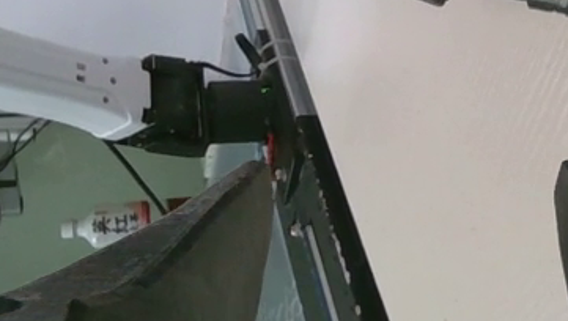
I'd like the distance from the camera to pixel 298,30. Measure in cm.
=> Maybe 62.3 cm.
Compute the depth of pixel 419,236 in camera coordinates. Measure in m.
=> 0.394 m, roughly.
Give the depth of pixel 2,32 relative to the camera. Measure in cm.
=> Approximately 52.8 cm.
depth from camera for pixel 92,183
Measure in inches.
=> 47.7 in or so.
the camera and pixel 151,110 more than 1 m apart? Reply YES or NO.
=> NO
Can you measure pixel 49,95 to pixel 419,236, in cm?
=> Approximately 31.0 cm.
